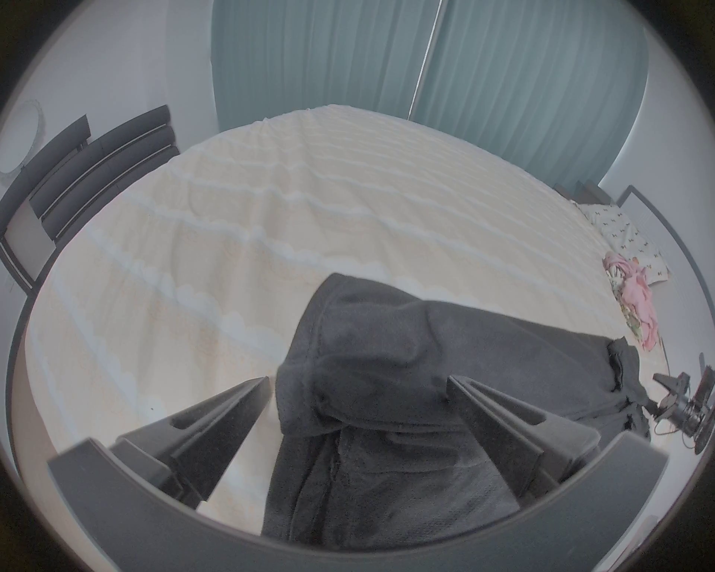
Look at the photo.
the spot at 236,233 compared to the spot at 256,132, nearer: The spot at 236,233
depth order the spot at 486,127 vs the spot at 291,212 - farther: The spot at 486,127
Euclidean the spot at 256,132–the spot at 209,229: 36.3 centimeters
